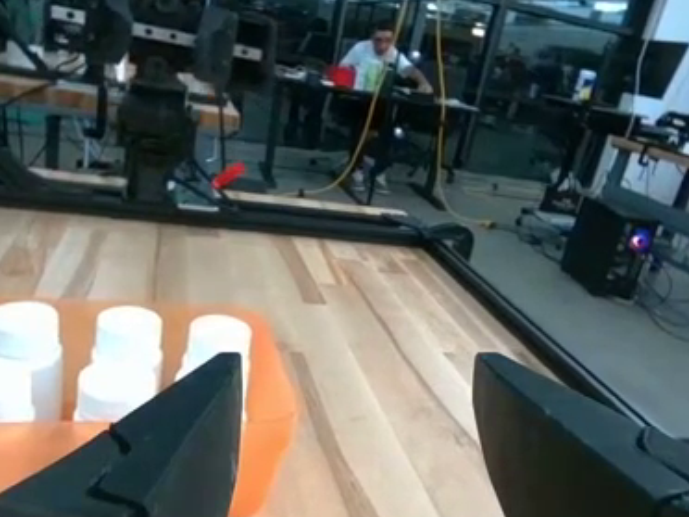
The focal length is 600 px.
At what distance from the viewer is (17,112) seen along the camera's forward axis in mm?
1513

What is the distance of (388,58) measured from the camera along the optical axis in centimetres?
361.9

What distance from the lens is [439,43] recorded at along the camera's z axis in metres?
4.188

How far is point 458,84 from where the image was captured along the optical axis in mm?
4344

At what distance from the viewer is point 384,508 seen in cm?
33.9

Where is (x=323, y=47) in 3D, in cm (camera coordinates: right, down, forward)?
(-14.2, -136.3, 395.7)

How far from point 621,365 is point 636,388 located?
0.596ft

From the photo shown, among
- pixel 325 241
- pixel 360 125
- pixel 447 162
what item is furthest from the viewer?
pixel 447 162

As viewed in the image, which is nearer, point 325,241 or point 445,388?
point 445,388

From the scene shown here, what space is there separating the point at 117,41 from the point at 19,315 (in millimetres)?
255

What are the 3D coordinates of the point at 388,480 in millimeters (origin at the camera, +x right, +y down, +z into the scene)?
(26, 135, 363)

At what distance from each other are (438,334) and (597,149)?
11.652 feet

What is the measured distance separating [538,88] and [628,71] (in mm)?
732

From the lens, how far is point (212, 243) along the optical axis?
2.271 feet

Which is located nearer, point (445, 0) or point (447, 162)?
point (445, 0)

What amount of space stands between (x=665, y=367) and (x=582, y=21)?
8.314 feet

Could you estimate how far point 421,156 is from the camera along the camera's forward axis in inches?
174.99

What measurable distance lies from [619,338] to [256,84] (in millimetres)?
2934

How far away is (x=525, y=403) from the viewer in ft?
0.281

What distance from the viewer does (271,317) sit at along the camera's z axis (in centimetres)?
54.4

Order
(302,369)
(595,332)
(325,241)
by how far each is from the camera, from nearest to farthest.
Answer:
(302,369), (325,241), (595,332)

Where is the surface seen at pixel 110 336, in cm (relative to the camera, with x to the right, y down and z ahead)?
(-11.3, 3.7, 28.4)
